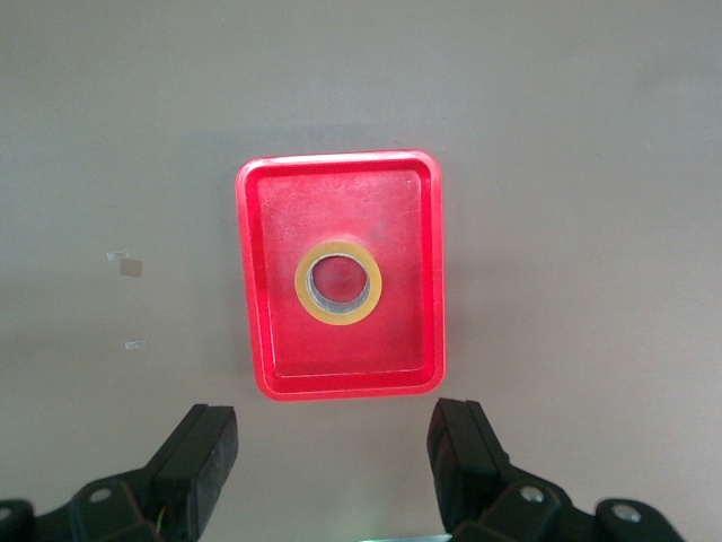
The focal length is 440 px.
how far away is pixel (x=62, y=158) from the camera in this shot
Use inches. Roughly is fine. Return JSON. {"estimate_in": 23}
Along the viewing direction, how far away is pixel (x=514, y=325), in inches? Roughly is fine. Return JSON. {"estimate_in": 25}
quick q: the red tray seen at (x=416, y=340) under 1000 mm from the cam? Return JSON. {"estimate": true}
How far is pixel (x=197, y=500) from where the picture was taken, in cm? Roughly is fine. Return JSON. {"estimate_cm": 17}
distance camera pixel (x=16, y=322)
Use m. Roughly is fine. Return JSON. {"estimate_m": 0.62}
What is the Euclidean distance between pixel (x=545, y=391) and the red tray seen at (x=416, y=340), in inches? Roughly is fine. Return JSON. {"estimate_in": 8}
